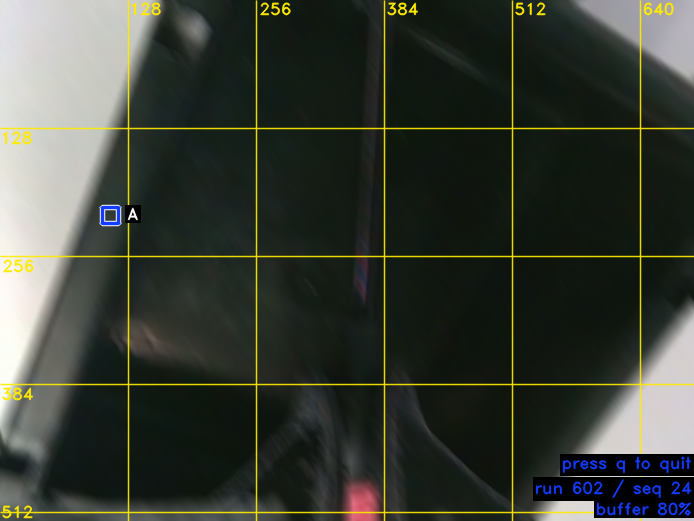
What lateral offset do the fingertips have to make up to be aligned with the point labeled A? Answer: left: 0.045 meters
